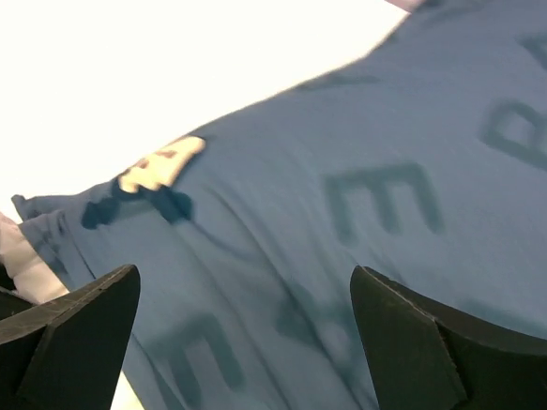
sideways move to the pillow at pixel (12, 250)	Left 15.5 cm.
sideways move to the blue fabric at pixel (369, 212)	Right 7.0 cm.
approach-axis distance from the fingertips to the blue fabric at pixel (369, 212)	5.0 cm.
